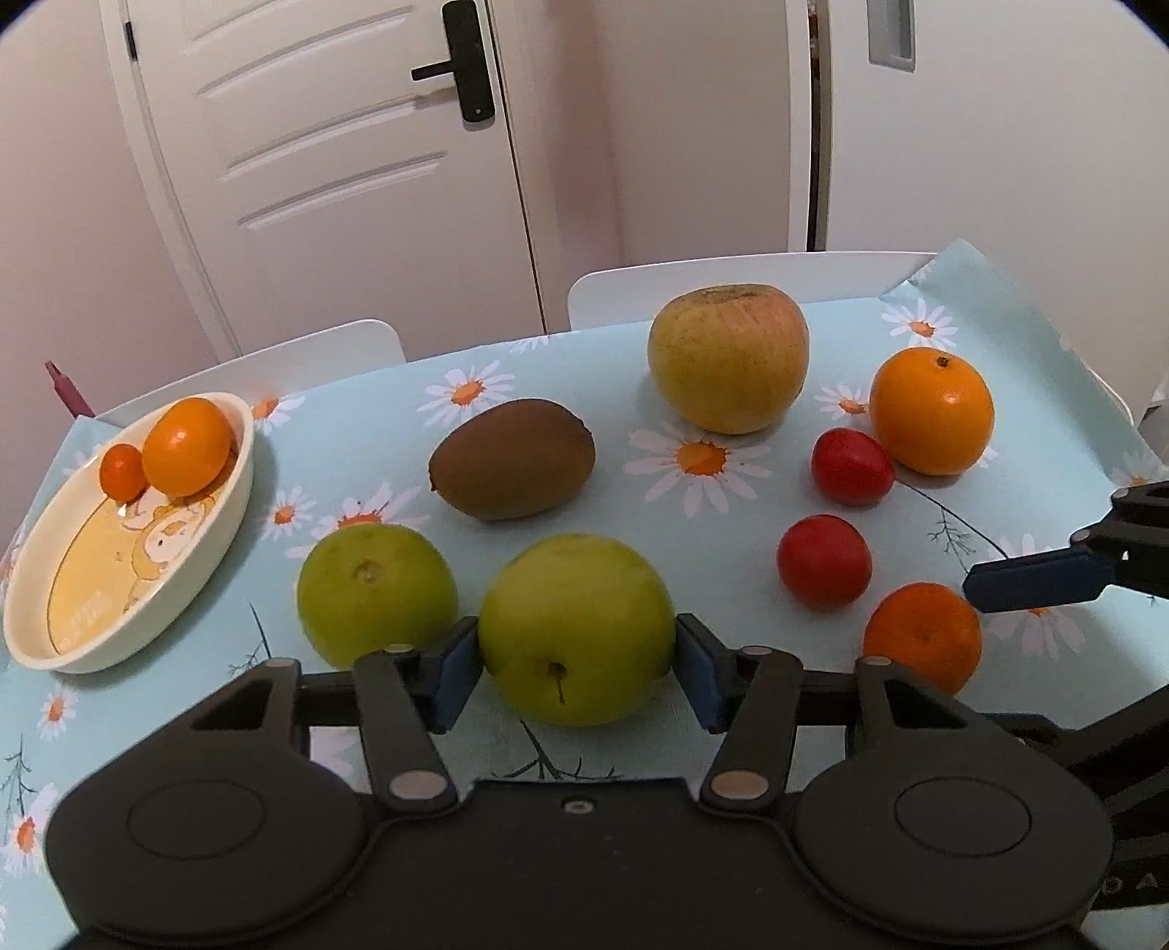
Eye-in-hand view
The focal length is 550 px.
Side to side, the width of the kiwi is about 4.5 cm.
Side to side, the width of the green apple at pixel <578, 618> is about 4.9 cm.
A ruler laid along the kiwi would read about 6.4 cm.
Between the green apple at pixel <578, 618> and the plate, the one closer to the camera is the green apple.
